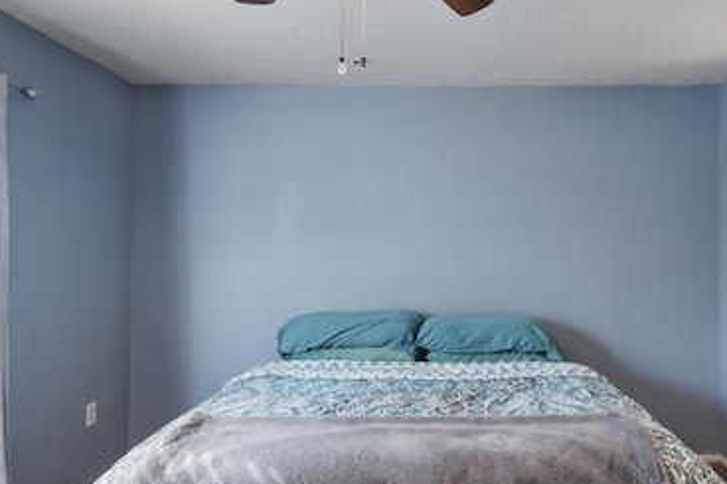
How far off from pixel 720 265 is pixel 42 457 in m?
3.82

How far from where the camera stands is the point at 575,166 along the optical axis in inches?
136

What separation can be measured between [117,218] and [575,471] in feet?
9.54

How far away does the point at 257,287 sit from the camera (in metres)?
3.56

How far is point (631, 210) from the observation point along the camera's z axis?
3.41 meters

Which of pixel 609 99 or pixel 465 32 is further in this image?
pixel 609 99

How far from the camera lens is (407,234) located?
3.52 m

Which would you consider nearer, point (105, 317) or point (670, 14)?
point (670, 14)

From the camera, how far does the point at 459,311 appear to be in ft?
11.3

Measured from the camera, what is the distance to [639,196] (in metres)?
3.41

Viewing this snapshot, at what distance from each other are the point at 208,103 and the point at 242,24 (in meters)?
1.00

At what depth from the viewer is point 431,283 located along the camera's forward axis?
137 inches

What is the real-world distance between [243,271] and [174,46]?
1281 mm

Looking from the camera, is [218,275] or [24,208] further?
[218,275]

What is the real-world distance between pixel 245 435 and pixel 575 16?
219 centimetres

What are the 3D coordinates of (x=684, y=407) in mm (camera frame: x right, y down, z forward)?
(1946, 1006, 3280)

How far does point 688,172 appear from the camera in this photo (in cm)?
340

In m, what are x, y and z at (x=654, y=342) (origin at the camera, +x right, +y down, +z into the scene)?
(1.76, 0.61, 3.32)

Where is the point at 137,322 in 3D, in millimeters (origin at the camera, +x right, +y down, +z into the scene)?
(-1381, 512, 3590)

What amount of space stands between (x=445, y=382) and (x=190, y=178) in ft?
6.75

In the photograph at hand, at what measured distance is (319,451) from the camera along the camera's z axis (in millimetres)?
1625
